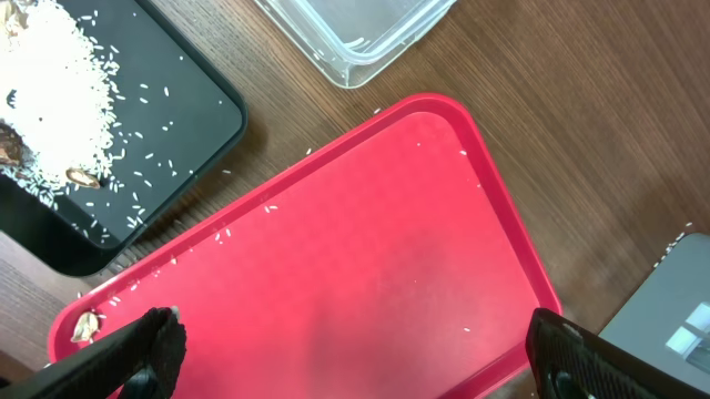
Q1. quick check: the spot at pixel x=540, y=191 or the rice scraps at x=56, y=100 closer to cam?
a) the rice scraps at x=56, y=100
b) the spot at pixel x=540, y=191
A1. a

Q2. In terms of distance from the camera, does the spot at pixel x=89, y=176 exceed the spot at pixel x=557, y=79?
a) Yes
b) No
A2. b

Q3. how about the spot at pixel x=316, y=232, is it farther than 30 inches from the camera
a) Yes
b) No
A3. b

